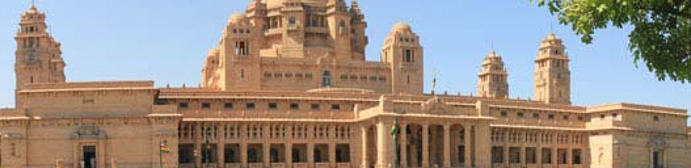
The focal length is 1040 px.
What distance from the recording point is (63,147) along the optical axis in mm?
76081

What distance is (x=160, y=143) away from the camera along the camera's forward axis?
75.1 metres

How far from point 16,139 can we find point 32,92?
12.0 feet

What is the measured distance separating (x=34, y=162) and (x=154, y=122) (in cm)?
935

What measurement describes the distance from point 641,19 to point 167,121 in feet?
181

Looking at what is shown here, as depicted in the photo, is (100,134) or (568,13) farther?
(100,134)

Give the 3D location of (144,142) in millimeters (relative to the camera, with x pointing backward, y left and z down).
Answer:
(-76209, 14811, 4313)

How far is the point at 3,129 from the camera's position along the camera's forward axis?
250 ft

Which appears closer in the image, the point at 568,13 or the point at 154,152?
the point at 568,13

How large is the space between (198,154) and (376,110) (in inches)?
558

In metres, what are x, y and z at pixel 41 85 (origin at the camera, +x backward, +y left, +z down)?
(-76.24, 22.58, 0.15)

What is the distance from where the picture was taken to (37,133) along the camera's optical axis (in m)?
76.2

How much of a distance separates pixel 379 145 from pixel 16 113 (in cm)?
2739

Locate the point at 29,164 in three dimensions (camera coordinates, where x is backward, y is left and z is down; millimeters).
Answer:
(-75809, 23304, 5956)

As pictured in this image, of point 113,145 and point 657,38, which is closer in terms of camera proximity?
point 657,38

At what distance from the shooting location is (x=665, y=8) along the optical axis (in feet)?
80.0

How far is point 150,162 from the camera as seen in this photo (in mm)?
75754

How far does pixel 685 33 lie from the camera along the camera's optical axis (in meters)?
23.7

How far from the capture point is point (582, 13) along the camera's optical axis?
24691 millimetres

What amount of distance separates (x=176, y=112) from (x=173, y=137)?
224cm

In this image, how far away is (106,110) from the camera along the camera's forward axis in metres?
76.4
